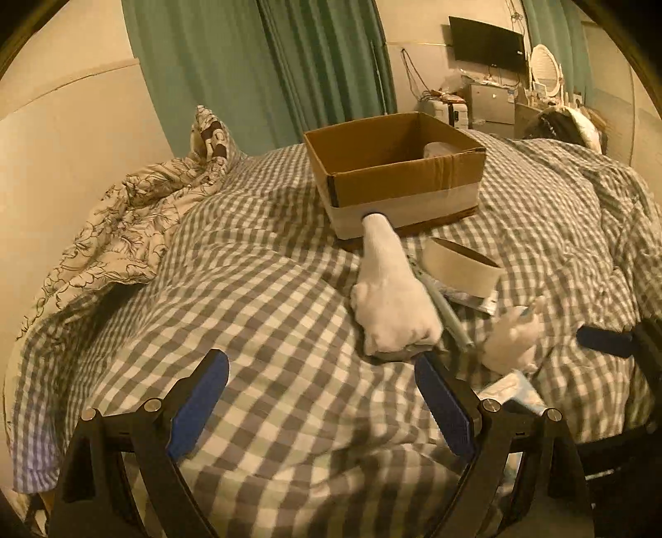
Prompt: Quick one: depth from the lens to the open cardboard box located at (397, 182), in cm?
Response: The camera's distance to the open cardboard box located at (397, 182) comes out to 25.8 centimetres.

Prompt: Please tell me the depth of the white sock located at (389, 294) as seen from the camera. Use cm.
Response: The distance between the lens and the white sock located at (389, 294) is 20.0 centimetres.

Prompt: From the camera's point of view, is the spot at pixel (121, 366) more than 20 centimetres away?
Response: no

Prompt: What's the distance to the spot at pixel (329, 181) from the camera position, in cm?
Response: The spot at pixel (329, 181) appears at a camera distance of 25.0 centimetres.

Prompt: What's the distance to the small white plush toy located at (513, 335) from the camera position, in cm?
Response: The camera depth at the small white plush toy located at (513, 335) is 14.3 centimetres.

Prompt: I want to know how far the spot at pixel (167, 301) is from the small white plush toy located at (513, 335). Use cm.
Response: The distance of the spot at pixel (167, 301) from the small white plush toy located at (513, 335) is about 27.5 centimetres.

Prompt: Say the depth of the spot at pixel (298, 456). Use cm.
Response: As far as I can tell, the spot at pixel (298, 456) is 10.5 centimetres from the camera.

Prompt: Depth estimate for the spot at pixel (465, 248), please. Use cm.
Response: Looking through the camera, the spot at pixel (465, 248) is about 24.4 centimetres away.

